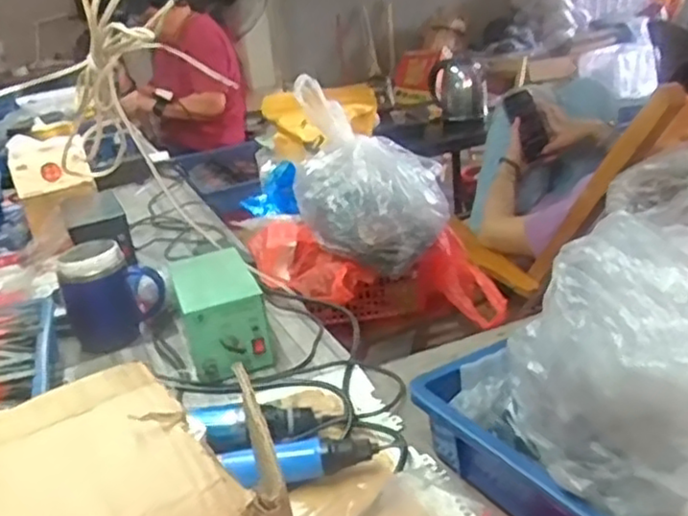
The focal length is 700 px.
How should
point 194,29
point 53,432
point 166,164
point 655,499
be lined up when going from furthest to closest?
point 194,29, point 166,164, point 655,499, point 53,432

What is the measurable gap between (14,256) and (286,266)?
53.8cm

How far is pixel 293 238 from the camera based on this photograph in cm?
103.0

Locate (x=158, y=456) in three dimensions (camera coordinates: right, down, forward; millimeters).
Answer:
(-90, 96, 341)

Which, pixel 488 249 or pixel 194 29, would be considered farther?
pixel 194 29

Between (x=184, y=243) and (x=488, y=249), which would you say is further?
(x=488, y=249)

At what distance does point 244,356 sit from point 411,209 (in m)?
0.350

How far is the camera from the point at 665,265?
447 millimetres

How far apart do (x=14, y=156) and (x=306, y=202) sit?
1.805 ft

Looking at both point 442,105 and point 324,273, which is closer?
point 324,273

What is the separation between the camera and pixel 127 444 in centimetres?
34.8

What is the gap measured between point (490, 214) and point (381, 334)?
1.391ft

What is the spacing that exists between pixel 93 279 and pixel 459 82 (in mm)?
1640

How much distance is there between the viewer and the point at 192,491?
1.065ft

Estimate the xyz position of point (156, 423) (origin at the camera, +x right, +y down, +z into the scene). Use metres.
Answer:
(-0.094, 0.083, 0.353)

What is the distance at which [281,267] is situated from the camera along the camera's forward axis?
40.08 inches

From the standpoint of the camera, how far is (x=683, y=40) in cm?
223.4

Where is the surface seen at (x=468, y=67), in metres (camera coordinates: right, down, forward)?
(0.403, -0.615, 2.286)

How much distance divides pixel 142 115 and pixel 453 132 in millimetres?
1012

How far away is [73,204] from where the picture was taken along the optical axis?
118.6 cm

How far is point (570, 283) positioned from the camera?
0.473 meters

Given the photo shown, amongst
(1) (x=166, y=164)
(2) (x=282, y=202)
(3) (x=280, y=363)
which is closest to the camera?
(3) (x=280, y=363)

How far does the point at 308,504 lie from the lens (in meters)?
0.621
